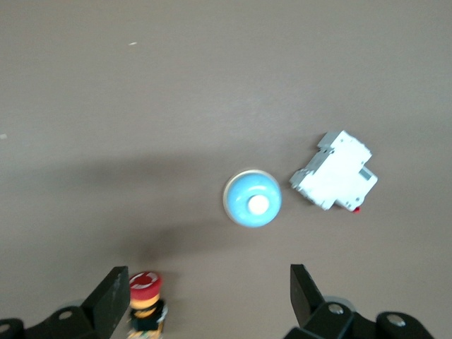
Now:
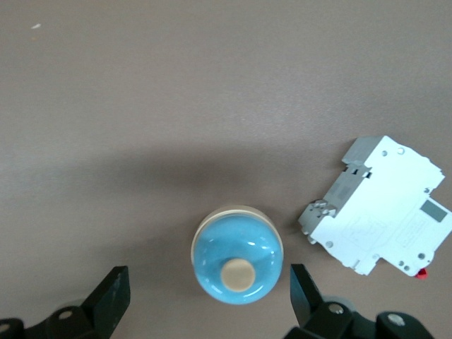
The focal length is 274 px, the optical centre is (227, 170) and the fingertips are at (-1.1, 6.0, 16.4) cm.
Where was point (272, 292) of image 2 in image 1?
[276, 220]
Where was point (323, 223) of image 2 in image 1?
[306, 178]
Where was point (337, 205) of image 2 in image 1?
[314, 169]
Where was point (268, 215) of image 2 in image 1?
[272, 175]
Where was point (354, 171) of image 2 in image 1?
[325, 151]
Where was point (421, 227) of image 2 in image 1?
[358, 182]
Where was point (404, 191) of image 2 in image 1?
[350, 162]
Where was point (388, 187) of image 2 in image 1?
[342, 159]
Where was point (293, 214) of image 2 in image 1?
[287, 176]
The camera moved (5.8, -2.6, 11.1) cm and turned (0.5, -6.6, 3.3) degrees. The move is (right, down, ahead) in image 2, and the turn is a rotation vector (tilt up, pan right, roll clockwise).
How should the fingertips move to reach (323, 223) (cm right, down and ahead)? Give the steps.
In image 1: (306, 178)
Lens distortion: small
With the camera's turn undone = (306, 178) rotated by (-0.5, 6.6, -3.3) degrees = (342, 175)
Parallax in y = 175 − 223 = -48 px
Pixels from centre = 175 − 170 = 5 px
Depth = (focal length × move down − pixels from centre × move ahead) ÷ parallax = (274 × (-2.6) − 5 × 11.1) ÷ (-48) = (-712.4 − 55.5) ÷ (-48) = -767.9 ÷ (-48) = 16.0 cm
Right of the camera = (x − centre x) × depth ÷ focal length = (323 − 227) × 16.0 ÷ 274 = 5.6 cm
Down from the camera = (y − centre y) × depth ÷ focal length = (223 − 170) × 16.0 ÷ 274 = 3.1 cm
Offset = (right, down, depth) − fingertips = (5.6, 3.1, 16.0) − (-1.1, 6.0, 16.4) = (6.7, -2.9, -0.4) cm
Between the fingers? no
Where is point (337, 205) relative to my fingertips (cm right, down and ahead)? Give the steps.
In image 1: (314, 169)
Lens distortion: small
With the camera's turn undone = (314, 169) rotated by (-0.5, 6.6, -3.3) degrees = (350, 165)
Parallax in y = 165 − 205 = -40 px
Pixels from centre = 165 − 170 = -5 px
Depth = (focal length × move down − pixels from centre × move ahead) ÷ parallax = (274 × (-2.6) − (-5) × 11.1) ÷ (-40) = (-712.4 − (-55.5)) ÷ (-40) = -656.9 ÷ (-40) = 16.4 cm
Right of the camera = (x − centre x) × depth ÷ focal length = (337 − 227) × 16.4 ÷ 274 = 6.6 cm
Down from the camera = (y − centre y) × depth ÷ focal length = (205 − 170) × 16.4 ÷ 274 = 2.1 cm
Offset = (right, down, depth) − fingertips = (6.6, 2.1, 16.4) − (-1.1, 6.0, 16.4) = (7.7, -3.9, 0.0) cm
Between the fingers? no
